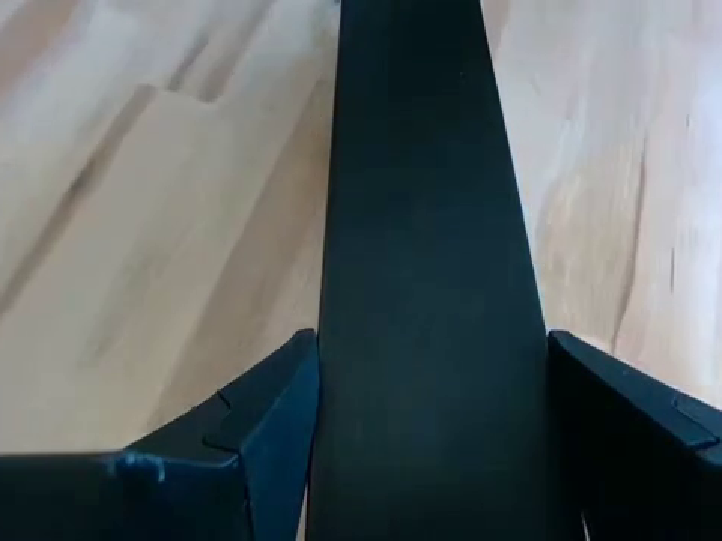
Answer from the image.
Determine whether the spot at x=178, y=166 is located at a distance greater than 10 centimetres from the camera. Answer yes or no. yes
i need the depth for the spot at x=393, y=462 approx. 8.4 centimetres
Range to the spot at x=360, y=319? approx. 9.9 centimetres
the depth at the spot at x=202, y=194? approx. 23.5 centimetres
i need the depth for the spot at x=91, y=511 approx. 3.8 centimetres
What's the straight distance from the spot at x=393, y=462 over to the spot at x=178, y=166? approx. 20.1 centimetres
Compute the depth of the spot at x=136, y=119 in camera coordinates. approx. 25.2 centimetres
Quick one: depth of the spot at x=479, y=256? approx. 10.4 centimetres
